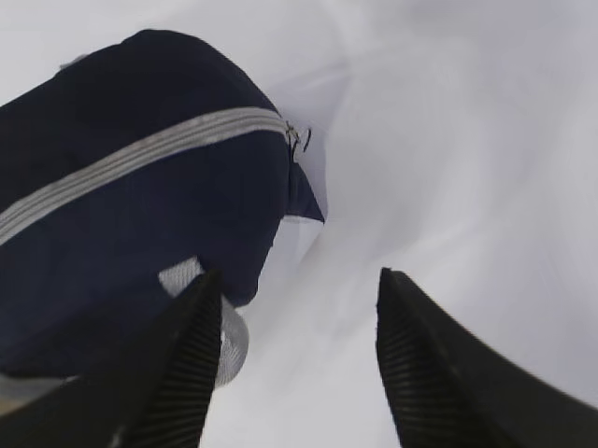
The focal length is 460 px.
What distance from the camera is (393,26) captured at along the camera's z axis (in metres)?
0.427

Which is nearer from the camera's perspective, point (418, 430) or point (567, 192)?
point (418, 430)

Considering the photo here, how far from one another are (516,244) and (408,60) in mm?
188

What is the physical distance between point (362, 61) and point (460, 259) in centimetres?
20.2

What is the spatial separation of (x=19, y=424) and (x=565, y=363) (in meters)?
0.403

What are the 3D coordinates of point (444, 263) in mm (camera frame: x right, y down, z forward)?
(122, 49, 392)

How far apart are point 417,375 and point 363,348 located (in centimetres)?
31.5

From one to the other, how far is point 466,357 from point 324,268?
1.078 ft

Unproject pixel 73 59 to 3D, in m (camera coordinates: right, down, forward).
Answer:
(-0.234, -0.152, 0.476)

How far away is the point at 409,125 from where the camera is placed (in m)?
0.415

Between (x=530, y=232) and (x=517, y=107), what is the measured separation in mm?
109

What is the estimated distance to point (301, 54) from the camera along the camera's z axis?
0.441 meters

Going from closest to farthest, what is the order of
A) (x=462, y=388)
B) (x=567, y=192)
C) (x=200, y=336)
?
(x=462, y=388), (x=200, y=336), (x=567, y=192)

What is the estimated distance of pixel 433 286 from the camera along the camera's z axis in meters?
0.390

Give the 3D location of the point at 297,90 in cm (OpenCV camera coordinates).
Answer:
(-0.3, -11.1, 43.7)

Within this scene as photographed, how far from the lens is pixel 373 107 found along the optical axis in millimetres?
423

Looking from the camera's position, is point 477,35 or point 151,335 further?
point 477,35

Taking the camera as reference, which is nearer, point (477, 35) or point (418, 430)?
point (418, 430)

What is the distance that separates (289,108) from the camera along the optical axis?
1.430 ft

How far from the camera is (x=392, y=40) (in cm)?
42.7

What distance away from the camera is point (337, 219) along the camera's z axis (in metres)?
0.412

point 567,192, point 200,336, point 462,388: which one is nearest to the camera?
point 462,388

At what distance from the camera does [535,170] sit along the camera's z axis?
391 mm
